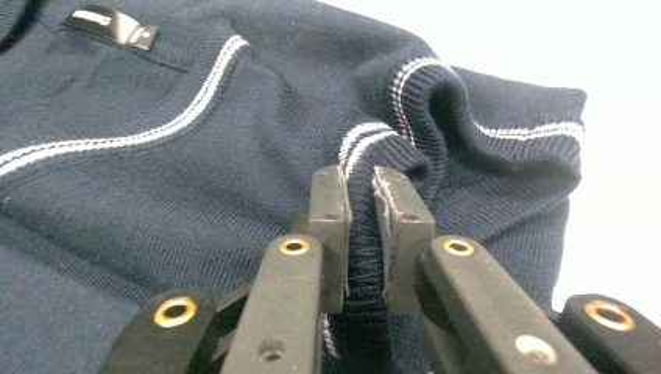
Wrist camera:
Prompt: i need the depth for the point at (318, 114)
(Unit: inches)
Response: Approx. 6.4 in

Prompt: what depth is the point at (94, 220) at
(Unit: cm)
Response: Approx. 12.7 cm

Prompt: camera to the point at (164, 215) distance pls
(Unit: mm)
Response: Approx. 132 mm

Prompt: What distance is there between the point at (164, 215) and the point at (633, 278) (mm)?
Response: Approx. 184 mm

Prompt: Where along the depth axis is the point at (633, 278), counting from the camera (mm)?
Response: Approx. 131 mm

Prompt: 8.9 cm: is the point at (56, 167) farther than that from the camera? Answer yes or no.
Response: Yes

